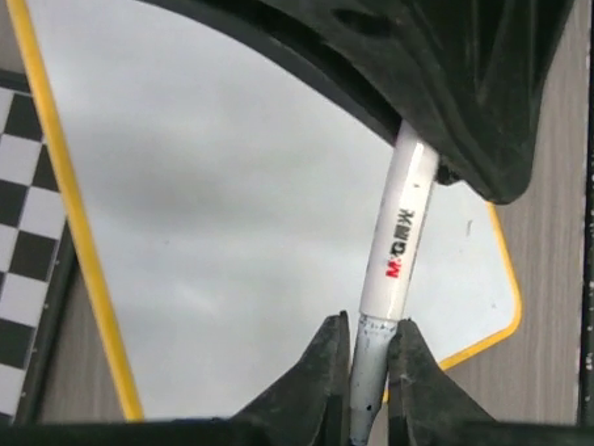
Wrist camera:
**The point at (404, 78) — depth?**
96 mm.

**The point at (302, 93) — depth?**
324 mm.

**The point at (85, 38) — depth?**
262 mm.

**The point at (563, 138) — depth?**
416 mm.

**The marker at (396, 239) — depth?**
121 mm.

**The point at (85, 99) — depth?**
255 mm.

